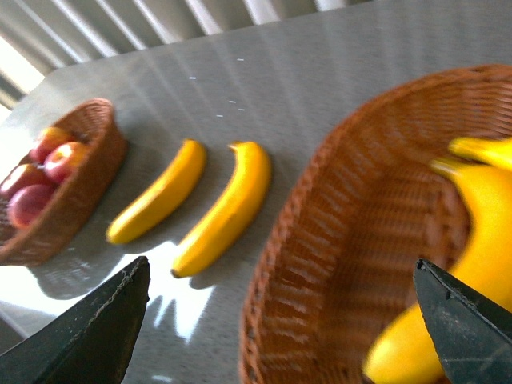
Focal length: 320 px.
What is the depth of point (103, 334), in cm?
7.3
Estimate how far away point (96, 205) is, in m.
0.511
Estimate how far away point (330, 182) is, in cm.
28.8
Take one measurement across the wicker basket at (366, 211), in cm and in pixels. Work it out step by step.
Physical span ≈ 13.4 cm
Edges: (298, 182), (451, 263)
Apparent span = √((451 − 298)² + (263 − 182)²) = 173 px
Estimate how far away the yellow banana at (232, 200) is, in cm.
36.7
